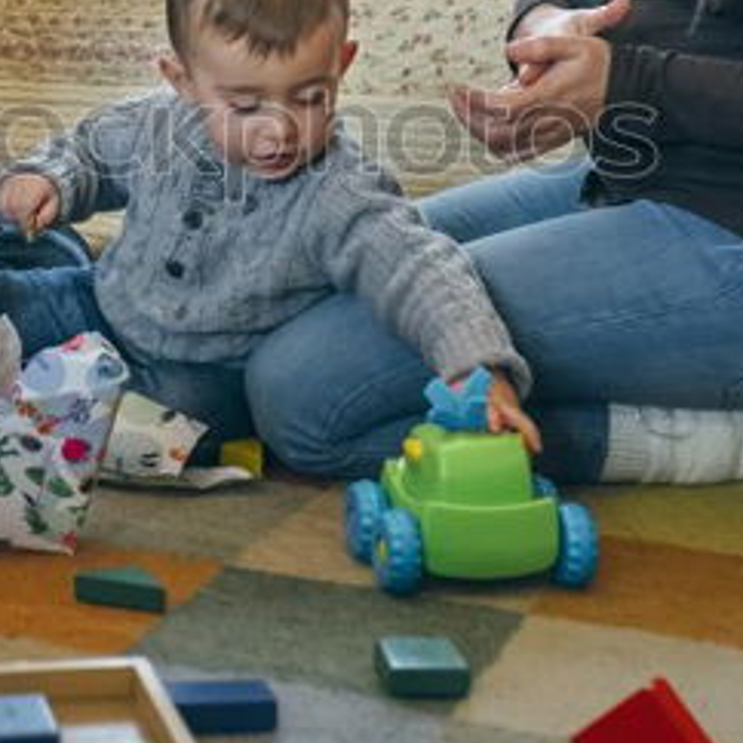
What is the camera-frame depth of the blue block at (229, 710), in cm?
124.0
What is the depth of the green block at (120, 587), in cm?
144.8
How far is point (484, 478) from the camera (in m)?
1.50
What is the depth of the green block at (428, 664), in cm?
130.4
